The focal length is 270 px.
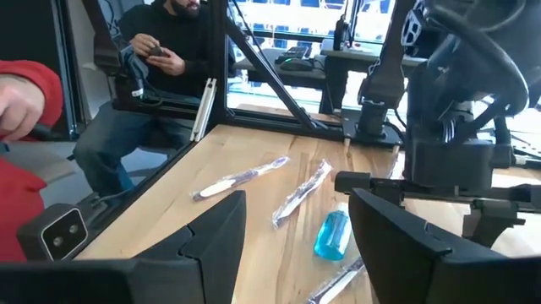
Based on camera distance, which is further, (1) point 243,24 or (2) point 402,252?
(1) point 243,24

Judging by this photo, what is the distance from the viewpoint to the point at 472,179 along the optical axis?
21.5cm

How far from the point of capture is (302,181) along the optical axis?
457mm

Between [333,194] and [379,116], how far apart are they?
25.9 cm

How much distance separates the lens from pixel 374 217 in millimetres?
84

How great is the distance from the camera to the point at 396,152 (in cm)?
58.3

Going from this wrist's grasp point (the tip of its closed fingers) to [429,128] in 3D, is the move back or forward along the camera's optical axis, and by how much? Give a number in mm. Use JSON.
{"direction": "forward", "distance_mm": 127}

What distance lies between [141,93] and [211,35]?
262 mm

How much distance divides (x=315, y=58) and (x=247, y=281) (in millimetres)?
957

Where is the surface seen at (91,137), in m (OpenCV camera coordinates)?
(-0.741, -0.057, 1.085)

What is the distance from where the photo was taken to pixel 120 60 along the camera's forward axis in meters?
0.620

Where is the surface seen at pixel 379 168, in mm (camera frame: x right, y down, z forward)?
(198, 33, 520)

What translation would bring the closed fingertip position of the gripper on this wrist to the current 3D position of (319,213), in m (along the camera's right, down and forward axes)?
(0.051, 0.070, 0.279)

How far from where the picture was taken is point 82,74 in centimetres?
226.7

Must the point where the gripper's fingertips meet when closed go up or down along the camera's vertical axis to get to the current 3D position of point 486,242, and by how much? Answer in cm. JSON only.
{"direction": "down", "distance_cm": 5.7}

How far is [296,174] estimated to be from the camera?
478mm

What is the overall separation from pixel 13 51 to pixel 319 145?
255.2 centimetres

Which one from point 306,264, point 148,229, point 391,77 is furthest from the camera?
point 391,77

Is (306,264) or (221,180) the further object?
(221,180)

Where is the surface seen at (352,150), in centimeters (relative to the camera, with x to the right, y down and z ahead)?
(16.1, -0.1, 57.9)

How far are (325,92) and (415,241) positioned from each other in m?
1.038

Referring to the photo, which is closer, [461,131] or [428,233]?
[428,233]

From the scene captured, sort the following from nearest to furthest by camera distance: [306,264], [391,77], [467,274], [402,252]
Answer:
[467,274], [402,252], [306,264], [391,77]

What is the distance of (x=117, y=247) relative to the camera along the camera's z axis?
0.305m

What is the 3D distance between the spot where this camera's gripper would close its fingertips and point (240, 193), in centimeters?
2.6

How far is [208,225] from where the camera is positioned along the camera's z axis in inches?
2.85

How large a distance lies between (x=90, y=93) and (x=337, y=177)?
9.009ft
